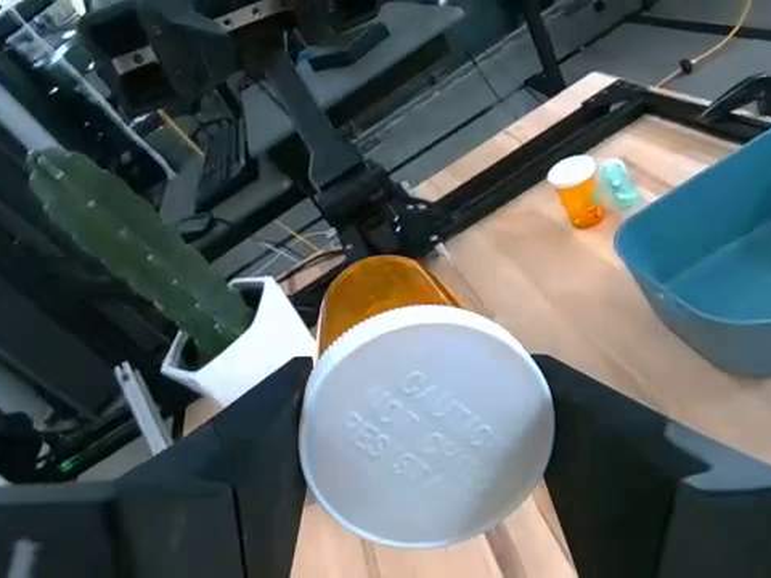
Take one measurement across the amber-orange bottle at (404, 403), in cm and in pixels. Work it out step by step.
Physical span ≈ 4.3 cm
Edge pixels: (307, 383), (553, 434)
Span in the image = √((553 - 307)² + (434 - 383)²) = 251 px
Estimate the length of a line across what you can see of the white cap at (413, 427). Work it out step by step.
Physical span ≈ 4.2 cm
Edge pixels: (302, 427), (553, 427)
Span in the image = 553 - 302 = 251 px
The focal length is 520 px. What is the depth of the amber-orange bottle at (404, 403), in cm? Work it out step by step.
Distance from the camera = focal length · physical span / span in the image = 520 · 4.3 / 251 = 8.9 cm
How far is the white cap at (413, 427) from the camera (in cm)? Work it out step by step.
Distance from the camera = focal length · physical span / span in the image = 520 · 4.2 / 251 = 8.7 cm
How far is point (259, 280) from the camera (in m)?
0.541
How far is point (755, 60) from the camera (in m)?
2.051
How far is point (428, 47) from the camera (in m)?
0.937
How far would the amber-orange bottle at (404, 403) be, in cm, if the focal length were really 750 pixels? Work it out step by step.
Distance from the camera = focal length · physical span / span in the image = 750 · 4.3 / 251 = 12.8 cm
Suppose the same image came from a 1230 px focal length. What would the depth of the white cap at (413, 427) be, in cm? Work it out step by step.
Distance from the camera = focal length · physical span / span in the image = 1230 · 4.2 / 251 = 20.6 cm
